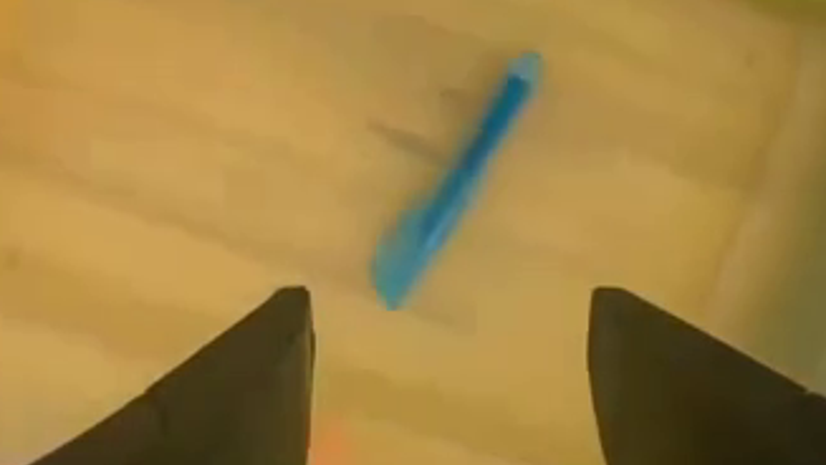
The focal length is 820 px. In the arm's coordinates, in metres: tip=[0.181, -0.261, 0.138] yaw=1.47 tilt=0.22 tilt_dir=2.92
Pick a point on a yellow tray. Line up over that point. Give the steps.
Yellow tray: pixel (84, 231)
Where the gripper would land: (398, 175)
Gap right in the image ≈ -0.098 m
Gap up in the image ≈ -0.018 m
Image right, in the arm's axes = (cos(yaw), sin(yaw)) = (cos(1.47), sin(1.47)) = (0.101, 0.995)
Image up, in the arm's axes = (-sin(yaw), cos(yaw)) = (-0.995, 0.101)
Move = gap right × image right + gap up × image up = -0.098 × (0.101, 0.995) + (-0.018) × (-0.995, 0.101) = (0.008, -0.099) m
Target = tip + move = (0.181, -0.261) + (0.008, -0.099) = (0.189, -0.360) m
Distance to move = √(0.008² + (-0.099)²) = 0.099 m
Lined up already (within 0.02 m)? 0.099 ≥ 0.02, so no
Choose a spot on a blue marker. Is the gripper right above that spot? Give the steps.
Blue marker: pixel (455, 213)
Where the gripper would land: (398, 175)
Gap right in the image ≈ 0.018 m
Gap up in the image ≈ -0.012 m
Image right, in the arm's axes = (cos(yaw), sin(yaw)) = (cos(1.47), sin(1.47)) = (0.101, 0.995)
Image up, in the arm's axes = (-sin(yaw), cos(yaw)) = (-0.995, 0.101)
Move = gap right × image right + gap up × image up = 0.018 × (0.101, 0.995) + (-0.012) × (-0.995, 0.101) = (0.014, 0.017) m
Target = tip + move = (0.181, -0.261) + (0.014, 0.017) = (0.195, -0.244) m
Distance to move = √(0.014² + 0.017²) = 0.022 m
Lined up (within 0.02 m)? 0.022 ≥ 0.02, so no
